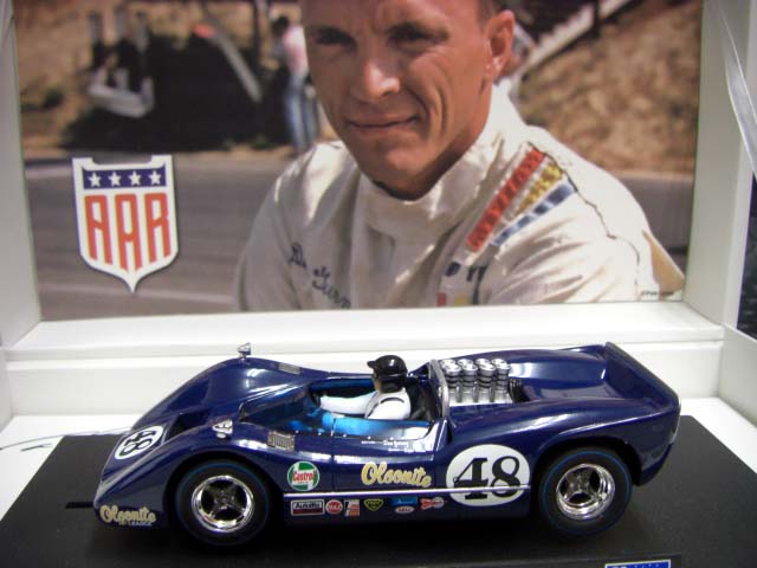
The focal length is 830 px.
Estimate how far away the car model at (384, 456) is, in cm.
19.9
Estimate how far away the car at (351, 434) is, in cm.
19.9
